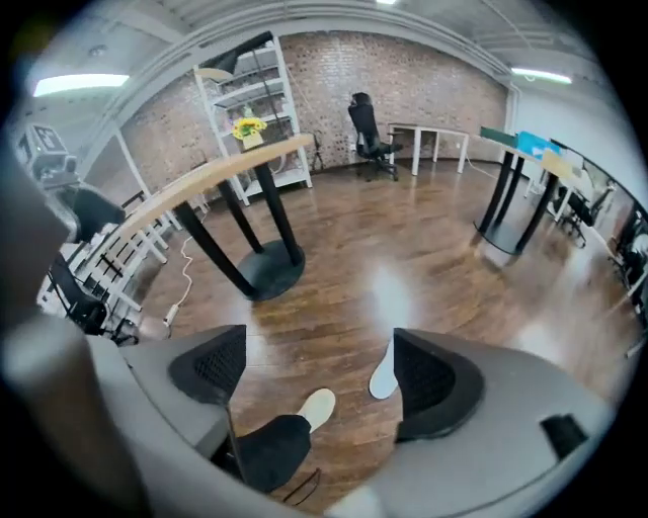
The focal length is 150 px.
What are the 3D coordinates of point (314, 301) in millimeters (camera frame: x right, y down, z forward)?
(-57, 282, 913)

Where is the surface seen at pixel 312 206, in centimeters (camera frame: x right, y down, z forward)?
(-13.2, -57.3, 172.2)

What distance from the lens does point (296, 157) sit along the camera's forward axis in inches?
91.63

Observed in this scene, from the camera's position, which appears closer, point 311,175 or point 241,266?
point 241,266

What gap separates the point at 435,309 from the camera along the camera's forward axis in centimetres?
73.0

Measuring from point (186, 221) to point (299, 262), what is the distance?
30.00 inches

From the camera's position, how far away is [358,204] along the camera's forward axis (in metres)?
1.588

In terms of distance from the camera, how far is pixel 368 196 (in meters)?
1.691

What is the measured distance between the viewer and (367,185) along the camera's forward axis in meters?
1.903

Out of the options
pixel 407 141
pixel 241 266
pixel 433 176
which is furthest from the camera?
pixel 407 141

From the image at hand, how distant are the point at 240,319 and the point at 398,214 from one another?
1582 millimetres

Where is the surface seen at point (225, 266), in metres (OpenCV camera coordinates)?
(-0.592, 0.063, 0.826)

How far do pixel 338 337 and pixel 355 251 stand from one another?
0.626 meters

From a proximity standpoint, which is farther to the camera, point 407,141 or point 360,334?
point 407,141

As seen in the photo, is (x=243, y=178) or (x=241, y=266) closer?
(x=241, y=266)

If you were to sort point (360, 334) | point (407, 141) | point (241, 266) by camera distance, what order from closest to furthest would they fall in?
point (360, 334) < point (241, 266) < point (407, 141)

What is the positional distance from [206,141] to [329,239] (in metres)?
2.874

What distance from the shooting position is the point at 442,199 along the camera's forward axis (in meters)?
1.460

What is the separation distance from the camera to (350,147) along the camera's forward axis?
241.8cm

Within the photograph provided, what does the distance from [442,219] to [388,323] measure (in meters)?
1.178

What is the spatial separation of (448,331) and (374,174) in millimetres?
2263

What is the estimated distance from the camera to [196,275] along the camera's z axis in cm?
127.3

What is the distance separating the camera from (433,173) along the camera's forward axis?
201.3cm
